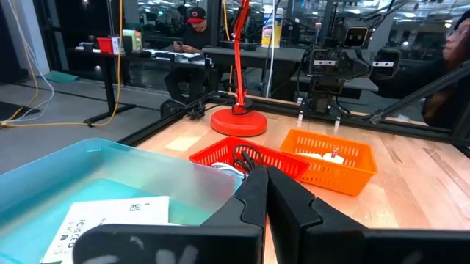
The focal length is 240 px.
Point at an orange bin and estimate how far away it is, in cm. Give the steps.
Pixel: (345, 178)
Endpoints: (291, 154), (375, 173)
Size in pixels = √((375 − 291)² + (173 − 154)²) = 86 px
Actual size ≈ 12.7 cm
Distance from the camera = focal length × actual size ÷ size in pixels = 240 × 12.7 ÷ 86 = 35.4 cm
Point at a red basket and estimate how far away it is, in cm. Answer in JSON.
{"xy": [216, 153], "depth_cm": 40.6}
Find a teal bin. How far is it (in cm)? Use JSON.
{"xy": [100, 169], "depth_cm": 38.1}
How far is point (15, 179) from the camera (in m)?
0.277
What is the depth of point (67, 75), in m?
3.808
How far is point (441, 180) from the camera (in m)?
0.457
